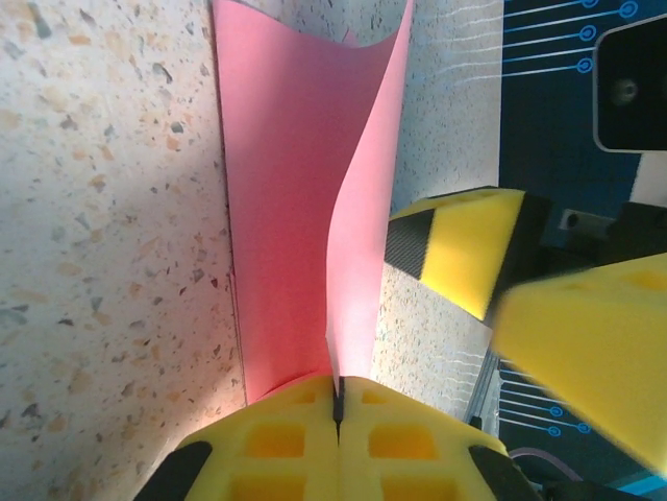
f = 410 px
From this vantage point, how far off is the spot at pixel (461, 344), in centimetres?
37.0

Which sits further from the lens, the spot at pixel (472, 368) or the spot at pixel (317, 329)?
spot at pixel (472, 368)

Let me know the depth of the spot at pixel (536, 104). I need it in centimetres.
54.6

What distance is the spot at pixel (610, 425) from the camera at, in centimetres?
7.6

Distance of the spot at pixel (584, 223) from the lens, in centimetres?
16.9

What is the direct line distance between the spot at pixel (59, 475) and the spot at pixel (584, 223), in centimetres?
18.9

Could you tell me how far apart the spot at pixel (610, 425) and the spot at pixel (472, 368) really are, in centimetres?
38.5

